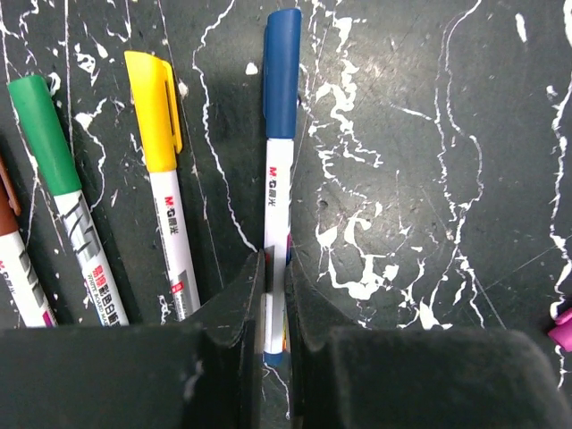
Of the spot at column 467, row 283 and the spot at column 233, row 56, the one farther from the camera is the spot at column 467, row 283.
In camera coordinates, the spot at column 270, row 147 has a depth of 0.129 m.
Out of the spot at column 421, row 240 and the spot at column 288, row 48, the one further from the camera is the spot at column 421, row 240.
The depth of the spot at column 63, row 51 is 0.125 m.
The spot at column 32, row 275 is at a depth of 0.143 m.
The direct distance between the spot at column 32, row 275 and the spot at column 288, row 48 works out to 0.134 m.
